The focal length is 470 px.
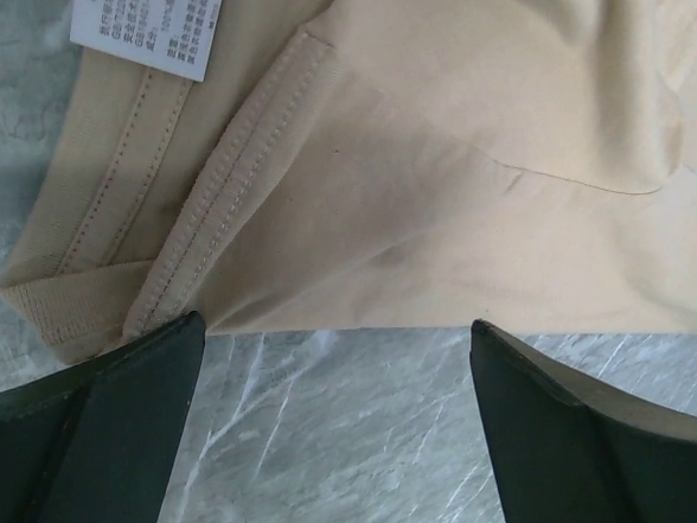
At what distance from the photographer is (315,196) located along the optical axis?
0.15m

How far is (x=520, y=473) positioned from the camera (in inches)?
4.01

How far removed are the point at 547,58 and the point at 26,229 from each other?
0.588 ft

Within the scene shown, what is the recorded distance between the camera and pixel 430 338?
0.23m

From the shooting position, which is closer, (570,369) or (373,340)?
(570,369)

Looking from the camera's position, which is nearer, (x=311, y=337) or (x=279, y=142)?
(x=279, y=142)

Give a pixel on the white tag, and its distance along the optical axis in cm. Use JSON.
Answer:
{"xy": [148, 27], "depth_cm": 11.5}

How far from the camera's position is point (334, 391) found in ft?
0.69

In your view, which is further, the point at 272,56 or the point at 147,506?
the point at 272,56

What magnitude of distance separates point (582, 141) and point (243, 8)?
14.9cm

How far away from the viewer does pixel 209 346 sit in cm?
16.7

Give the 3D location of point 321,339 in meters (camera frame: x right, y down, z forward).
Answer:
(-0.011, 0.032, 0.192)

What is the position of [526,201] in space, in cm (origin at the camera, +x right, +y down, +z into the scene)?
(7.7, -2.6, 20.0)

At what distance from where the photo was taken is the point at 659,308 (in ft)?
1.01

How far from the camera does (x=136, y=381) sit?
0.10 m

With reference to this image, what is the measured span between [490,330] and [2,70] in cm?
13.6

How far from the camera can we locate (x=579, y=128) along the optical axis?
0.19m

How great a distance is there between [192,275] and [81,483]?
0.214ft
